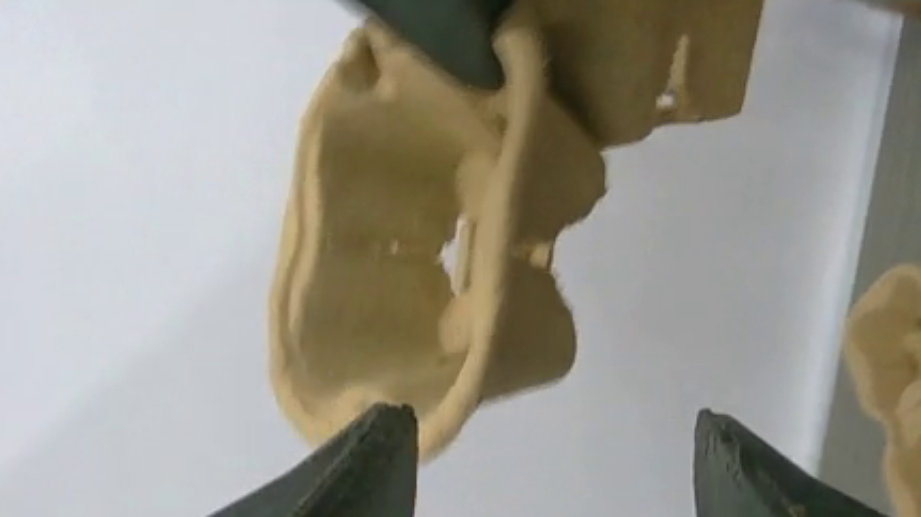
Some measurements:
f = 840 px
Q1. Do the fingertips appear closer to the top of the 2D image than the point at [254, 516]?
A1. yes

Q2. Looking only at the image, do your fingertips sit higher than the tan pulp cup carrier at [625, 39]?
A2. no

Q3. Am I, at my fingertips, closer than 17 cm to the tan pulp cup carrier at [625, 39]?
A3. yes

